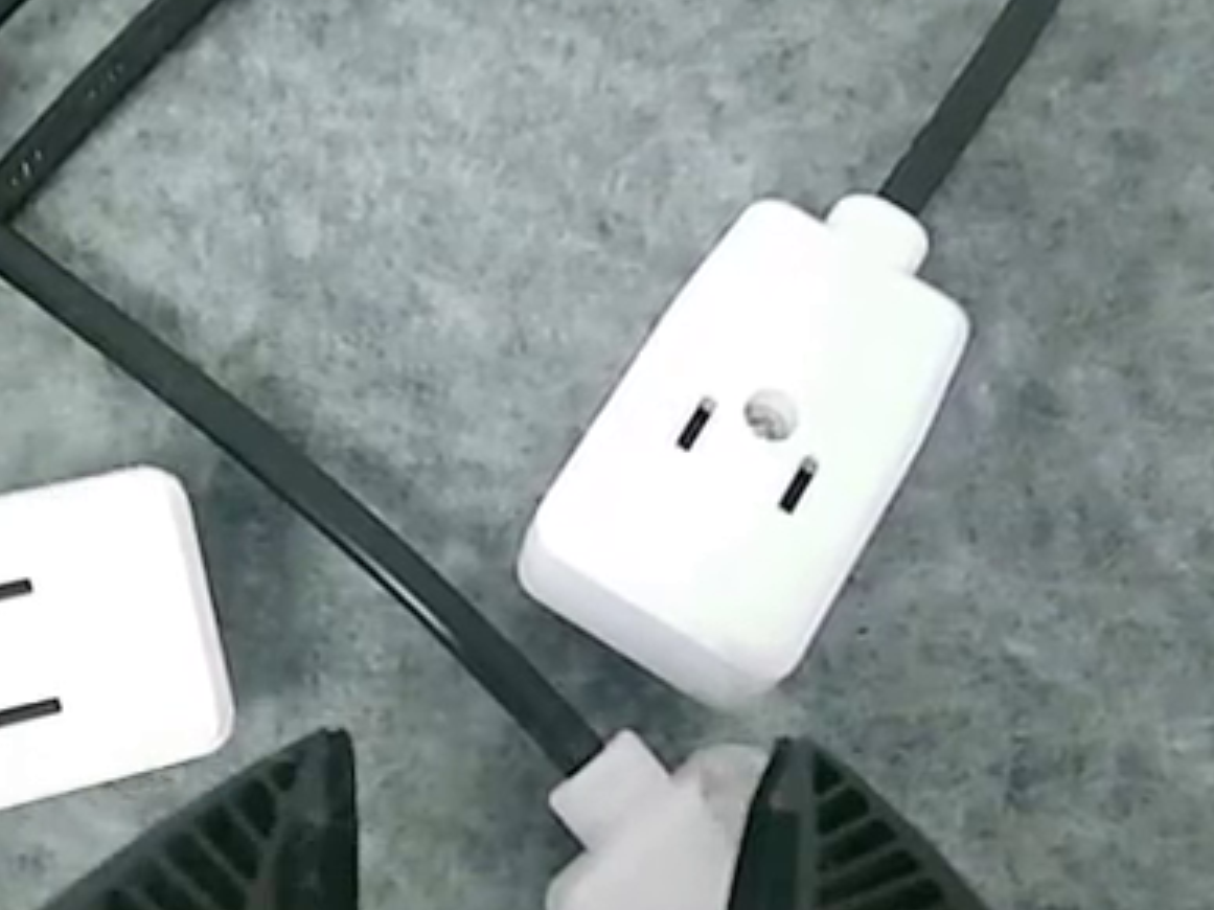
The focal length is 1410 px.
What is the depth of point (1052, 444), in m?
0.17
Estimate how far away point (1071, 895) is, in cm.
16.0
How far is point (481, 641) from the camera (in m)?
0.15
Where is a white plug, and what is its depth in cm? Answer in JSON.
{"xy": [707, 519], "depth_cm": 14.3}
